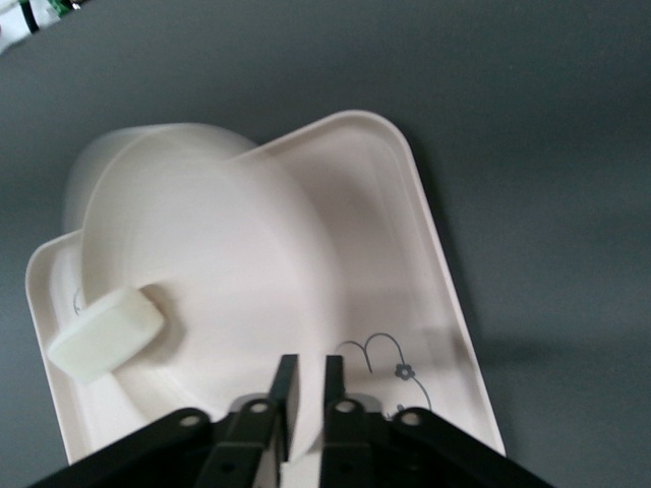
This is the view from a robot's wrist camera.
Question: If I'm looking through this camera, how far away is the spot at [106, 333]? Roughly is fine. Reply in plain English.
Answer: I'd say 25cm.

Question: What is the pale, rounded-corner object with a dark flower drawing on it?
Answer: It is a tray with a simple line drawing of a flower.

Question: what is distance between the spot at [602, 65] and the spot at [106, 333]
Roughly is fine. Reply in plain English.
Answer: The distance is about 31cm.

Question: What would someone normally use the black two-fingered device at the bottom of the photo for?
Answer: It is used for gripping and picking things up.

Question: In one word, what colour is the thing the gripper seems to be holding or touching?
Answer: White

Question: Please report the distance between the lens and the spot at [144, 377]. Roughly is fine. Reply in plain English.
Answer: It's roughly 28cm from the lens.

